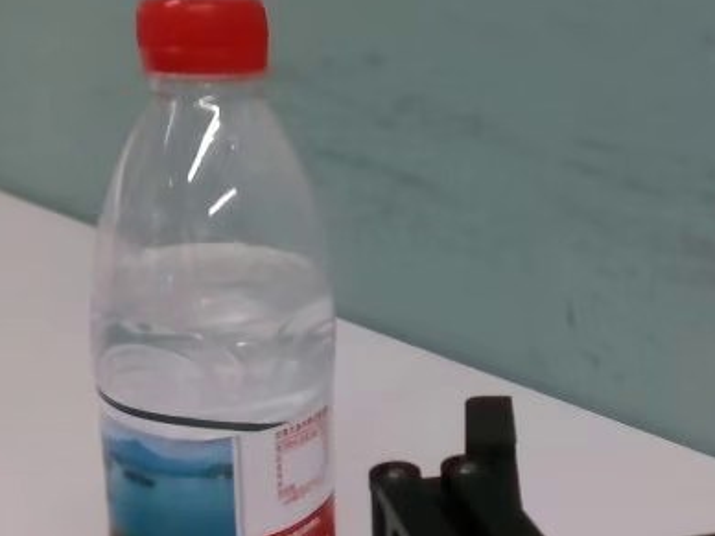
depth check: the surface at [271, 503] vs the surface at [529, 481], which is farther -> The surface at [529, 481] is the more distant one.
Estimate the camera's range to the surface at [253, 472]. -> That's 0.289 m.
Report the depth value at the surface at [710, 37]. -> Maybe 0.484 m.
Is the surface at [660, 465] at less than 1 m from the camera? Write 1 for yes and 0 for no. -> 1
